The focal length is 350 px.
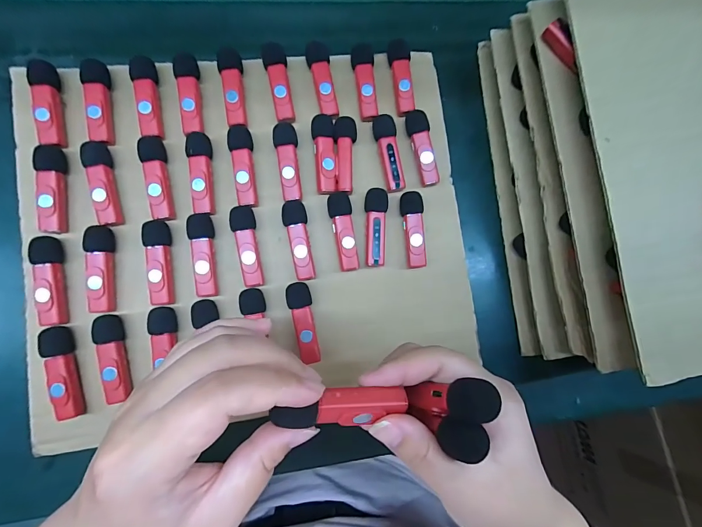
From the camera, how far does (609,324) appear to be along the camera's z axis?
26.2cm

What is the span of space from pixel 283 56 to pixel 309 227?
146mm

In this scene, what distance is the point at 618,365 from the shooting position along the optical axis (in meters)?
0.263

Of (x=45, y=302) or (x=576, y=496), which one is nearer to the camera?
(x=45, y=302)

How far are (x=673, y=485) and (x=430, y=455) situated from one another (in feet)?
2.238

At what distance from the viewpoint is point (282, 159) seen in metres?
0.286

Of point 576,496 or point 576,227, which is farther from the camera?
point 576,496

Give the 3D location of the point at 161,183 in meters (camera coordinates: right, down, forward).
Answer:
(-0.147, -0.062, 0.272)

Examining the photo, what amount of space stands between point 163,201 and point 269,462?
21.1 cm

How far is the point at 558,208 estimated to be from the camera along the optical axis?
280 mm

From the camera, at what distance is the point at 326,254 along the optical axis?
29.9 centimetres

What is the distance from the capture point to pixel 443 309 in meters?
0.302

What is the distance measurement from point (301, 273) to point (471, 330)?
155mm

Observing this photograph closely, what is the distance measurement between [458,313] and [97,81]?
0.348 metres

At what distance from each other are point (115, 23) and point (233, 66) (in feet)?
0.347

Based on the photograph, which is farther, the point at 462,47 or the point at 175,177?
the point at 462,47

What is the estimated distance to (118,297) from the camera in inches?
10.77

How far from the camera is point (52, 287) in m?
0.255

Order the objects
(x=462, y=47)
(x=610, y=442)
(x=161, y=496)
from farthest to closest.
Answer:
(x=610, y=442), (x=462, y=47), (x=161, y=496)

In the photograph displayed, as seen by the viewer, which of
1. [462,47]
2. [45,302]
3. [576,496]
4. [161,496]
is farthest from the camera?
[576,496]

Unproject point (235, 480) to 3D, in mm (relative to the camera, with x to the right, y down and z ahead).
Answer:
(-49, 92, 148)

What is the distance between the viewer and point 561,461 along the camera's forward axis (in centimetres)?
83.7

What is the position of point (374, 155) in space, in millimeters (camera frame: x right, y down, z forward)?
(21, -96, 310)
